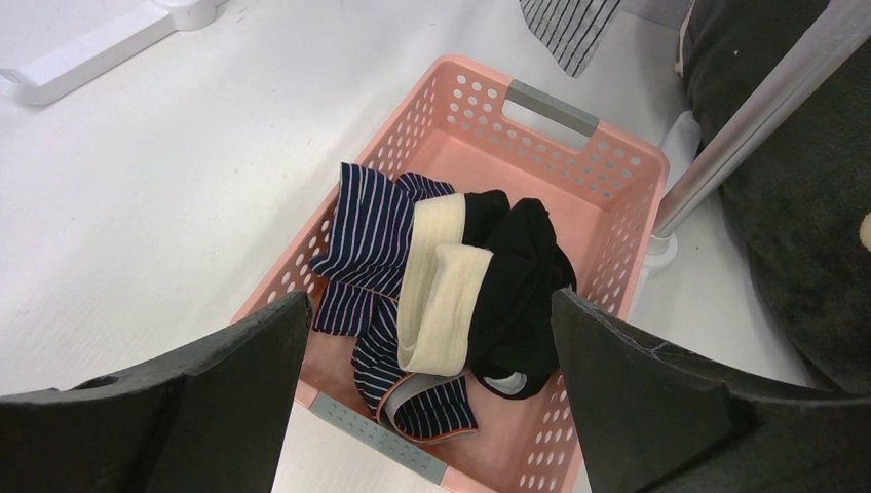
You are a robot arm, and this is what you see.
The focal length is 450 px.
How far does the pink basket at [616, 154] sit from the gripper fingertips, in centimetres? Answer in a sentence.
From the end effector fingertips to the pink basket at [616, 154] it is 28.5 centimetres.
